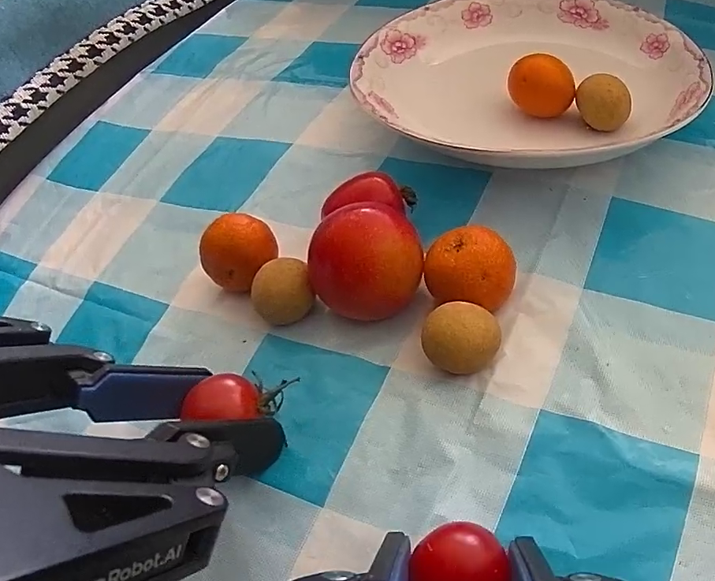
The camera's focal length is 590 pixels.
Is pixel x=377, y=234 or is pixel x=608, y=81 the farther one from the camera? pixel x=608, y=81
Between pixel x=114, y=382 and pixel x=145, y=559, which is at greater depth? pixel x=114, y=382
For this image, determine the depth of pixel x=269, y=540. (Unit: centimetres) 17.6
